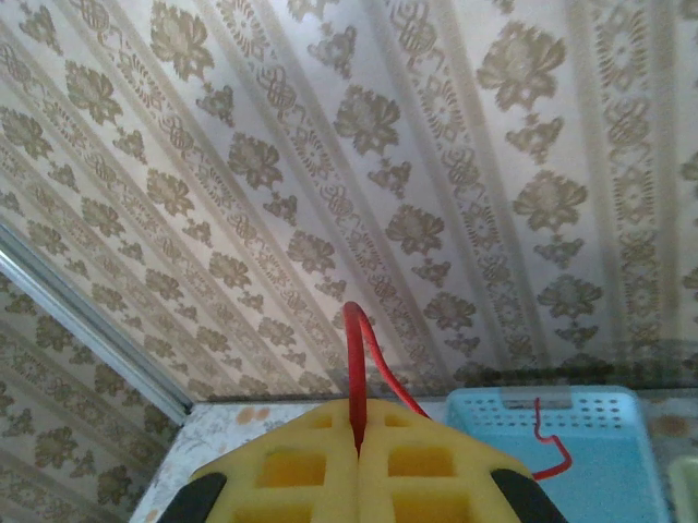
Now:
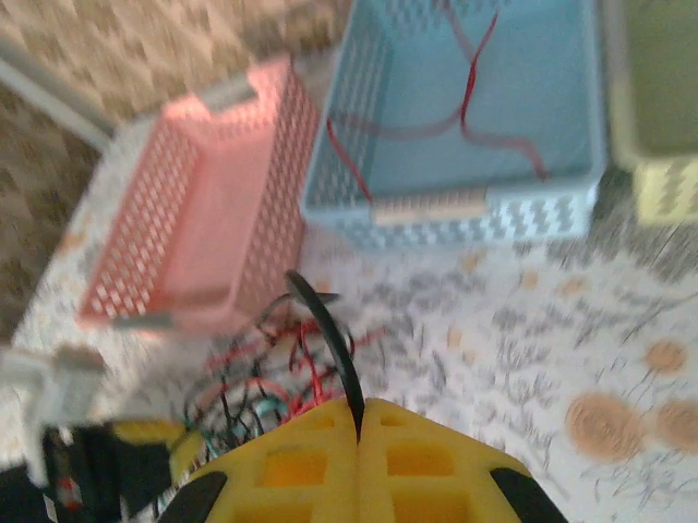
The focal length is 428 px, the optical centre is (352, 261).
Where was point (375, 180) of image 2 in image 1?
out of view
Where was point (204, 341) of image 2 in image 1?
out of view
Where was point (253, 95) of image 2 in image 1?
hidden
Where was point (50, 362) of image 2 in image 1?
out of view
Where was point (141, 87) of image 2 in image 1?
[227, 382]
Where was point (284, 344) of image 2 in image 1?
out of view
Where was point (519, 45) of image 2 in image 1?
[588, 478]
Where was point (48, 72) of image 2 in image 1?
[152, 360]
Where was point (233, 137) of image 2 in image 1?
hidden
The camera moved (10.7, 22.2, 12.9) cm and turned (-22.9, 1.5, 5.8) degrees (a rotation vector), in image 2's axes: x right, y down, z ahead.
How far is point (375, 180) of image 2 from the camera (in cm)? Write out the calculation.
Match in image 1: out of view, so can't triangulate
Depth: about 41.7 cm
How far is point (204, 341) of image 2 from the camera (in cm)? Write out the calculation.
Match in image 1: out of view, so can't triangulate
Depth: about 43.8 cm
